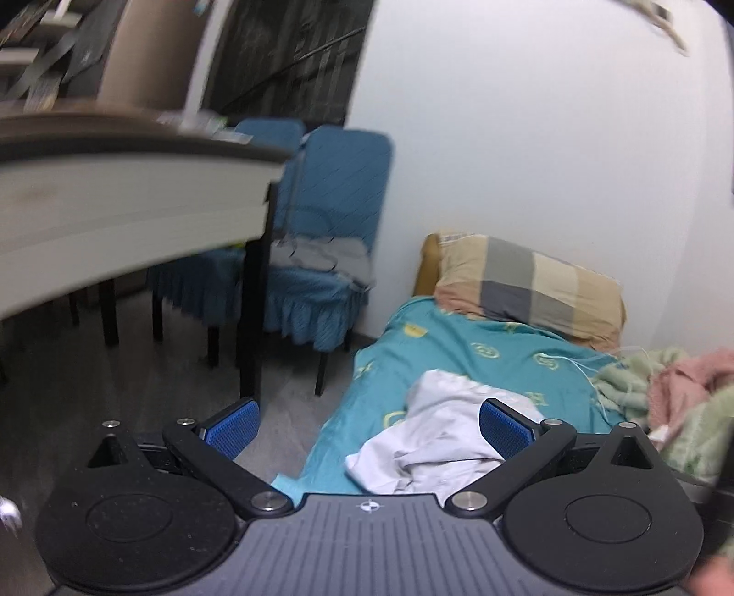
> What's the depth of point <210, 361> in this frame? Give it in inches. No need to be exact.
It's about 44 inches away.
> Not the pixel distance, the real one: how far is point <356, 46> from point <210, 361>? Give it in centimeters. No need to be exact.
Roughly 141 centimeters.
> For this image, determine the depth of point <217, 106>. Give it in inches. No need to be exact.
Roughly 54 inches.
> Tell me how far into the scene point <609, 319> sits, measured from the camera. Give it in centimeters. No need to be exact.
Its depth is about 94 centimeters.
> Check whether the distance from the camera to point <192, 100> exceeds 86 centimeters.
Yes
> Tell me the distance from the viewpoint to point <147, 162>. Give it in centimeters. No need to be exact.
Approximately 34 centimeters.
